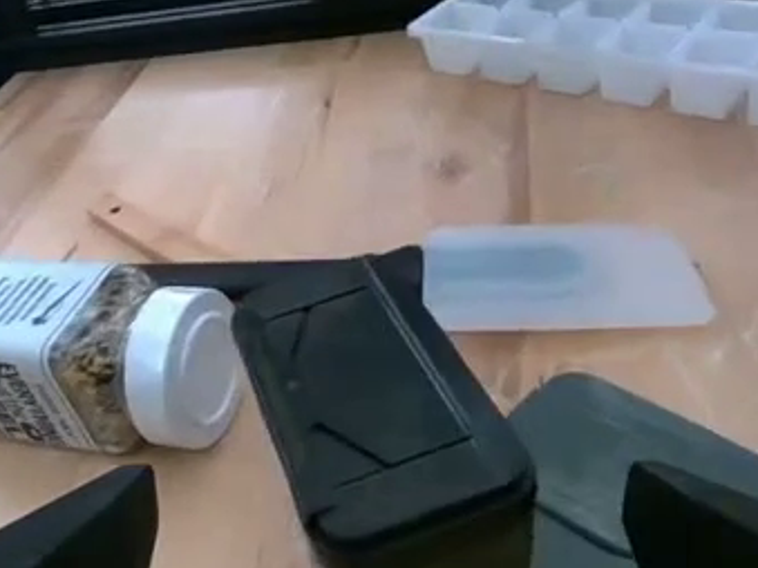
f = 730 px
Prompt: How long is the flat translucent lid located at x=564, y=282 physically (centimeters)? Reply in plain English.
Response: End to end, the flat translucent lid located at x=564, y=282 spans about 8.6 cm.

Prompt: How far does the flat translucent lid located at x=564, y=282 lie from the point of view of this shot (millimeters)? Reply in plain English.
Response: The camera sees the flat translucent lid located at x=564, y=282 at a depth of 227 mm.

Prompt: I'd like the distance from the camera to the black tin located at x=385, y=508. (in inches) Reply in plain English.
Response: Looking through the camera, the black tin located at x=385, y=508 is about 3.7 in away.

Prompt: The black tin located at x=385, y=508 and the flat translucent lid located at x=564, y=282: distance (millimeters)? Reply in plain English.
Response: The Euclidean distance from the black tin located at x=385, y=508 to the flat translucent lid located at x=564, y=282 measures 156 mm.

